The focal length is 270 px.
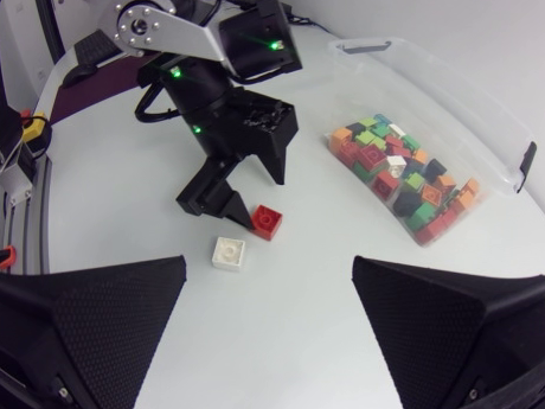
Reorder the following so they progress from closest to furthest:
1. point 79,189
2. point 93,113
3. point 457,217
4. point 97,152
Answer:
point 457,217 < point 79,189 < point 97,152 < point 93,113

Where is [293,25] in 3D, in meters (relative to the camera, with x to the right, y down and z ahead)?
(0.076, -0.650, 0.824)

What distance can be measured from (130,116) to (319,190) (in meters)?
0.402

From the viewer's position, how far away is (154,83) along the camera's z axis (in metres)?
0.215

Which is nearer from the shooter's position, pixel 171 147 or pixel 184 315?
pixel 184 315

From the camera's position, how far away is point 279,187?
0.383 meters

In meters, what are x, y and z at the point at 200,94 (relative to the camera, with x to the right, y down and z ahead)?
(-0.062, -0.094, 0.212)

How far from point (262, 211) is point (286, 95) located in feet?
0.978

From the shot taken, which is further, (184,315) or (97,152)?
(97,152)

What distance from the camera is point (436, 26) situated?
1.533 ft

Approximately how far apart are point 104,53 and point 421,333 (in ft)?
3.265

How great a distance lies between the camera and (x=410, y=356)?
0.066m

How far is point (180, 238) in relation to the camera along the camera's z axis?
12.96 inches

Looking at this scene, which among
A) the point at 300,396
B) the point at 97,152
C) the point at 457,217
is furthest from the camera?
the point at 97,152

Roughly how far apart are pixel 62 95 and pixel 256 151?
72.5cm

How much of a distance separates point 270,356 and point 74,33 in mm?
2123

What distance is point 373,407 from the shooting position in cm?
21.6

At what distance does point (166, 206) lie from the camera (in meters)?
0.357

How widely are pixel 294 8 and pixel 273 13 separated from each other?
100.9cm

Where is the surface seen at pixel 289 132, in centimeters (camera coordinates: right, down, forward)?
(1.5, -6.2, 22.4)

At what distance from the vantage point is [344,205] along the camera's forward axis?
14.55 inches

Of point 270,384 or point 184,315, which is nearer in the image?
point 270,384

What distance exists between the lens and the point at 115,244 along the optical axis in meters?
0.317
